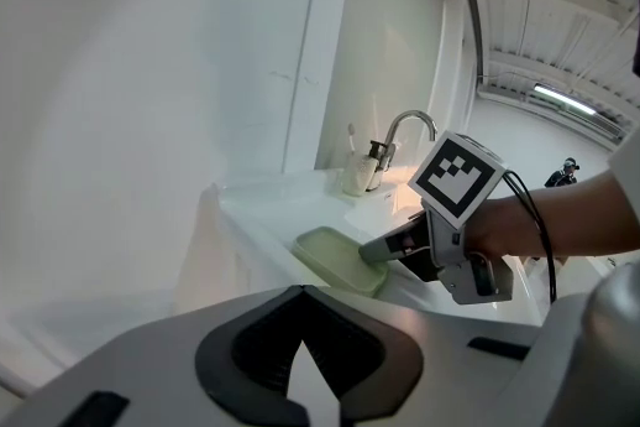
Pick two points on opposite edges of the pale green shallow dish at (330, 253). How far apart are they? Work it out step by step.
True size: about 12.2 cm
Edge pixels: (303, 235), (379, 289)
Size in the image = sqrt((379 - 303)^2 + (289 - 235)^2) = 93 px
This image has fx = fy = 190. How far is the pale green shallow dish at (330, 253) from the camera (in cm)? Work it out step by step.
Distance = focal length * true size / size in the image = 190 * 12.2 / 93 = 24.9 cm
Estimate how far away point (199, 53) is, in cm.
21.4
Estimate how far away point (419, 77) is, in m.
1.09
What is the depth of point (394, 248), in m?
0.20
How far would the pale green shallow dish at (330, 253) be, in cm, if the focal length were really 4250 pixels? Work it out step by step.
Distance = focal length * true size / size in the image = 4250 * 12.2 / 93 = 557.5 cm
